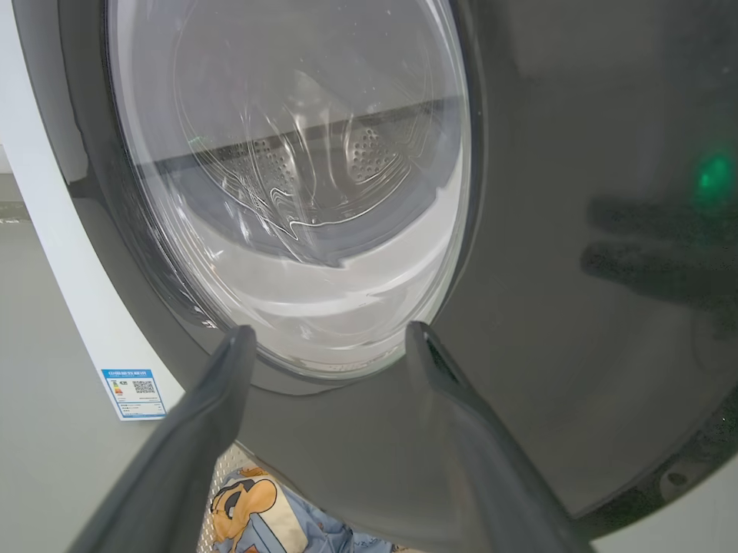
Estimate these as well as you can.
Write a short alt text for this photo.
A two-fingered gripper in front of a washing machine's round glass door, with cartoon-print fabric below.
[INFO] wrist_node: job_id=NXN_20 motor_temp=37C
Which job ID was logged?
NXN_20
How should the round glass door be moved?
Gently, swinging it on its hinge
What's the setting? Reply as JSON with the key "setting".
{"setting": "indoors, in front of a washing machine"}
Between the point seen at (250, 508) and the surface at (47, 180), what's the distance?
41.2 cm
